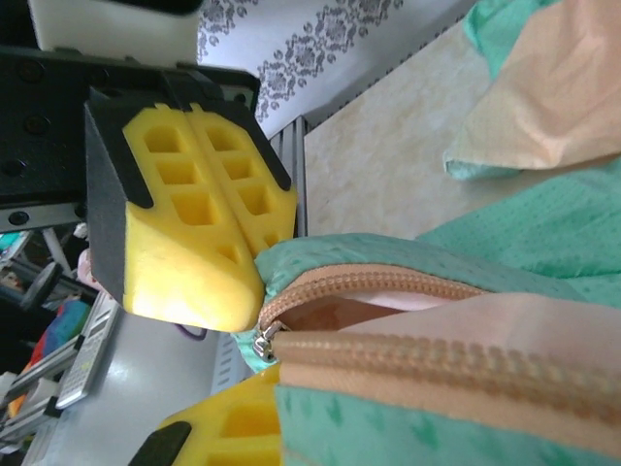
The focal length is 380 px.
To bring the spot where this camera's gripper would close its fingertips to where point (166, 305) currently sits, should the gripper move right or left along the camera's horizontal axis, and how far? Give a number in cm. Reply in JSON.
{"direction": "left", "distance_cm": 3.8}

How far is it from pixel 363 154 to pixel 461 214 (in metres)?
0.18

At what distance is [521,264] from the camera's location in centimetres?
23.2

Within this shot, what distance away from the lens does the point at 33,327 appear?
2220mm

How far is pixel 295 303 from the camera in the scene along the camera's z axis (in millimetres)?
84

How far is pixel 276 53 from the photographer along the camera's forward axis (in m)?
0.58

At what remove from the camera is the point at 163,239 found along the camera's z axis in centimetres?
8.9

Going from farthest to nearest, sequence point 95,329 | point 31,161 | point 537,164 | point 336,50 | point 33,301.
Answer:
point 33,301 → point 95,329 → point 336,50 → point 537,164 → point 31,161

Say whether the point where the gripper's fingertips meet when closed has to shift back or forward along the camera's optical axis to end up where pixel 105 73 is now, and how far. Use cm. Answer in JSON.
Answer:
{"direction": "forward", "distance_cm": 1.9}

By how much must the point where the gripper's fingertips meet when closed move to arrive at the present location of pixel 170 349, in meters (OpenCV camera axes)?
(-0.184, 0.112, 0.402)

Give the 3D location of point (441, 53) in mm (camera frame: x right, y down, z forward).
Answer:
(160, -225, 464)

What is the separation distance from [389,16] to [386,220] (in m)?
0.36

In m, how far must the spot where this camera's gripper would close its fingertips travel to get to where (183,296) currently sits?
0.04

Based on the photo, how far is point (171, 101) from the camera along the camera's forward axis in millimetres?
118

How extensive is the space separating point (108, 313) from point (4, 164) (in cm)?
65.9

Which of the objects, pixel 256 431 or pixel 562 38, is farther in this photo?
pixel 562 38

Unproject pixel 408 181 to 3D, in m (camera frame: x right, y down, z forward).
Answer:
(0.095, -0.055, 0.375)

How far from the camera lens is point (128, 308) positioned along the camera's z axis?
0.338 ft

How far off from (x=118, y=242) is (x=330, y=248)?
0.05m

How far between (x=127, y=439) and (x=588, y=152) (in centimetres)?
53.0

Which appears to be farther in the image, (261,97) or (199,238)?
(261,97)

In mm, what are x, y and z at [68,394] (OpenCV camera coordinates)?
(-377, 245, 588)

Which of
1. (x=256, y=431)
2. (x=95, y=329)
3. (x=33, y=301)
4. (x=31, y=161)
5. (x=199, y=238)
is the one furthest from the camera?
(x=33, y=301)

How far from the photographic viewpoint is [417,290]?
0.08m

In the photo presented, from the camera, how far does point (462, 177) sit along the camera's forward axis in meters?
0.30

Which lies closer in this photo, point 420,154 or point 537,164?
point 537,164

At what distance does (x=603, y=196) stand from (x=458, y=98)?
206 mm
